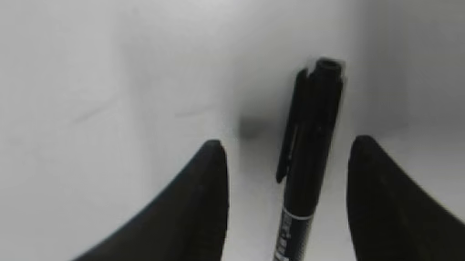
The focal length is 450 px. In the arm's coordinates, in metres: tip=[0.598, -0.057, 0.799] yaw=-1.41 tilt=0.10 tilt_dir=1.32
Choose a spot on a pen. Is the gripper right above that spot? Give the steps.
Pen: at (308, 171)
Where the gripper would land: (291, 155)
Offset right in the picture ~ 0.005 m
Offset up in the picture ~ -0.004 m
Picture right, in the arm's axes = (cos(yaw), sin(yaw)) = (cos(-1.41), sin(-1.41)) = (0.160, -0.987)
Picture up, in the arm's axes = (-sin(yaw), cos(yaw)) = (0.987, 0.160)
Move = offset right * picture right + offset up * picture up = 0.005 * (0.160, -0.987) + (-0.004) * (0.987, 0.160) = (-0.003, -0.006) m
Target = tip + move = (0.598, -0.057) + (-0.003, -0.006) = (0.595, -0.063) m
Length of the move = sqrt((-0.003)**2 + (-0.006)**2) = 0.007 m
Lined up (within 0.02 m)? 0.007 < 0.02, so yes
